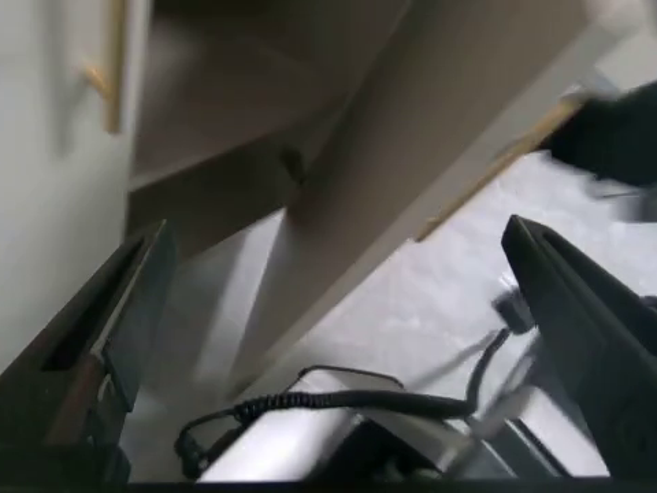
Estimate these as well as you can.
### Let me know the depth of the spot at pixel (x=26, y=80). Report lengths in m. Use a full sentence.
The camera sees the spot at pixel (x=26, y=80) at a depth of 0.240 m.

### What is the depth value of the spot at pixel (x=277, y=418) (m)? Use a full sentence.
The spot at pixel (x=277, y=418) is at a depth of 0.519 m.

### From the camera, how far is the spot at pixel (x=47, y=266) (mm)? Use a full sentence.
In this image, the depth of the spot at pixel (x=47, y=266) is roughly 412 mm.

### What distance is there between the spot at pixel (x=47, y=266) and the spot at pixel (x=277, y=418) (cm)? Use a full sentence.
The real-world distance between the spot at pixel (x=47, y=266) and the spot at pixel (x=277, y=418) is approximately 29.8 cm.

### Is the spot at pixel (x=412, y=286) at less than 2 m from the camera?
Yes

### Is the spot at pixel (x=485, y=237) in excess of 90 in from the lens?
No

